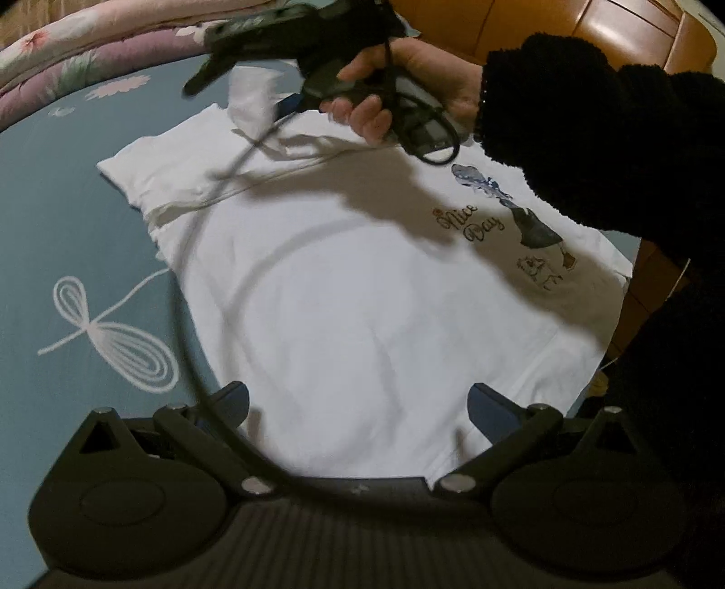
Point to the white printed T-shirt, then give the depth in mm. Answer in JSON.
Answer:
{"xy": [354, 290], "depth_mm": 230}

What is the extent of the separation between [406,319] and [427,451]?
0.089 meters

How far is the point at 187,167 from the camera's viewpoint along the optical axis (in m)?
0.281

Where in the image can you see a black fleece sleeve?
[602, 135]

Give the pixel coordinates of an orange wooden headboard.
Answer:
[566, 27]

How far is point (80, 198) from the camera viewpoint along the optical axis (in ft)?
0.783

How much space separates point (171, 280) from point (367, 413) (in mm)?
156

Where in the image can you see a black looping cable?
[181,290]

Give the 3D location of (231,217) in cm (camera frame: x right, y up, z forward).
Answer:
(-10.3, 7.3, 25.2)

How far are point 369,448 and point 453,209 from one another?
0.798ft

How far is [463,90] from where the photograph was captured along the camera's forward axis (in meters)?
0.199

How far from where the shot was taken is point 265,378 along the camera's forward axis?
17.9 centimetres

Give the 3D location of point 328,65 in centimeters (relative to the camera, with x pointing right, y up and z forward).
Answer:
(-2.5, 19.4, 21.9)

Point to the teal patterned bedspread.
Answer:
(59,236)

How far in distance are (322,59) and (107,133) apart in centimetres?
33.9

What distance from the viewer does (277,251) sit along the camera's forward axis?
0.238 metres

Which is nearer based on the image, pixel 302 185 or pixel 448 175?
pixel 302 185

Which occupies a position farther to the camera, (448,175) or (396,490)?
(448,175)

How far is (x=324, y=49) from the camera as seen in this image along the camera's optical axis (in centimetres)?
20.5

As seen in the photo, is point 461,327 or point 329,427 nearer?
point 329,427

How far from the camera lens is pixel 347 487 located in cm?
6.2

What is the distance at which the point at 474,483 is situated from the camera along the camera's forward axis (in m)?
0.061
